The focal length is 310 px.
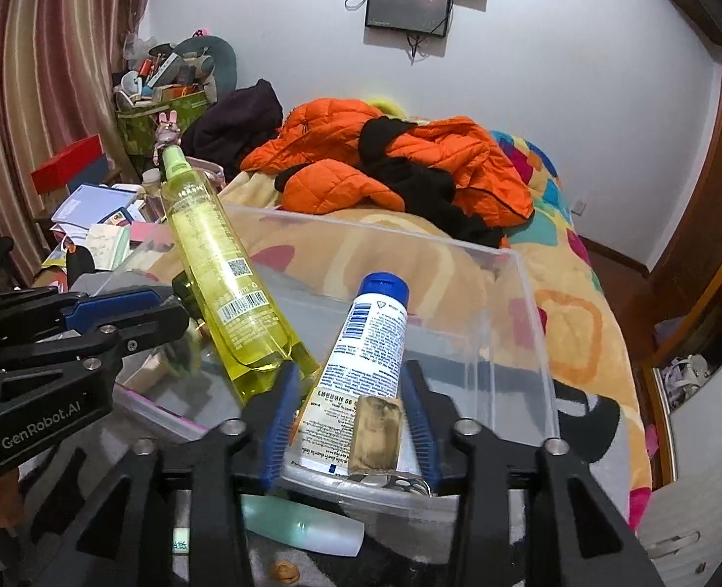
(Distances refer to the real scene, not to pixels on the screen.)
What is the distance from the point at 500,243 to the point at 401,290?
1.351 ft

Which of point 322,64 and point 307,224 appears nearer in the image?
point 307,224

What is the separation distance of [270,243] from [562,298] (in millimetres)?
511

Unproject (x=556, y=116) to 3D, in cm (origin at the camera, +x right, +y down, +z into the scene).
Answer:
(107.9, -95.8, 120.6)

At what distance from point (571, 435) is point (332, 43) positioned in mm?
1788

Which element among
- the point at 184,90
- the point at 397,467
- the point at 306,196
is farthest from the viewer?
the point at 184,90

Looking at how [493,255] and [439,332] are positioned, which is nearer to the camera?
[493,255]

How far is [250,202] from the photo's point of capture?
618mm

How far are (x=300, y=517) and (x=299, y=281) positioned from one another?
0.169m

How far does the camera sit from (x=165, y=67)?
3.582 ft

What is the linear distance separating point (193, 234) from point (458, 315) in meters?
0.198

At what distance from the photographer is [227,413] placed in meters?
0.169

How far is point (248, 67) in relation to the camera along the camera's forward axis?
4.394 feet

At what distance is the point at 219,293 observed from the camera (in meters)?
0.162

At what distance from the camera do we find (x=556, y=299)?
47.8 cm

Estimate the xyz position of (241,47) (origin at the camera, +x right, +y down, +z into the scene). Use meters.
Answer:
(-0.673, -1.433, 1.239)

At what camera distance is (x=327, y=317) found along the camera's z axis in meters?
0.234

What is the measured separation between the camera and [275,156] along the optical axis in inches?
24.92

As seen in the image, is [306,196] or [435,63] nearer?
[306,196]

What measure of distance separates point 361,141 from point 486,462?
2.113 ft

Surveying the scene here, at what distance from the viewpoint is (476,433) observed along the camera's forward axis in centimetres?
7.3

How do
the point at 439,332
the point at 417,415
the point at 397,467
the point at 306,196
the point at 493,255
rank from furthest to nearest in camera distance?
1. the point at 306,196
2. the point at 439,332
3. the point at 493,255
4. the point at 397,467
5. the point at 417,415

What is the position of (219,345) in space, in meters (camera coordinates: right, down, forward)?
(-0.082, 0.030, 0.163)
